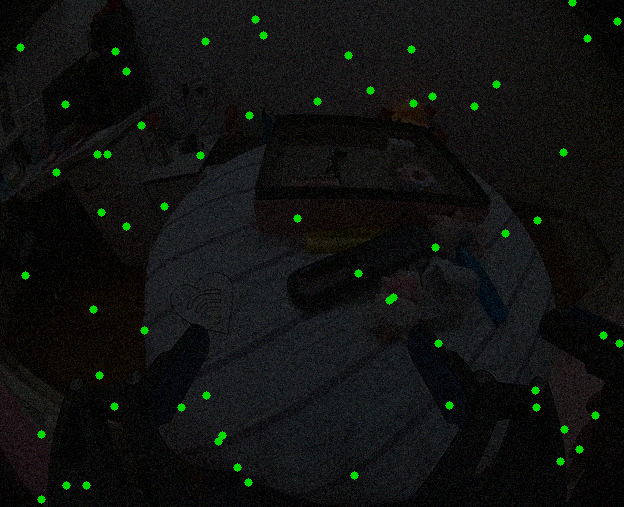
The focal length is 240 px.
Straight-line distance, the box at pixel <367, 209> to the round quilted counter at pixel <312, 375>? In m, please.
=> 0.166
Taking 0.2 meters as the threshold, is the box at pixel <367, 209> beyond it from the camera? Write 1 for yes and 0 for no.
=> 1
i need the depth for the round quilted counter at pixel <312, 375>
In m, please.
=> 0.168
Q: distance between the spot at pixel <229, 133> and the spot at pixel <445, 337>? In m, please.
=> 1.197
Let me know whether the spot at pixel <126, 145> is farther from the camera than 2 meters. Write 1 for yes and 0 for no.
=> 0
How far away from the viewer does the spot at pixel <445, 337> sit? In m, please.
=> 0.184
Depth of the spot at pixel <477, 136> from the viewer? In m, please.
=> 1.102
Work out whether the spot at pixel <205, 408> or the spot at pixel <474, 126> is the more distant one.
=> spot at pixel <474, 126>
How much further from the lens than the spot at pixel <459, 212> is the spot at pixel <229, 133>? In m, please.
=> 0.800
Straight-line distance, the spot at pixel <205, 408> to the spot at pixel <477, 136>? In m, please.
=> 1.752
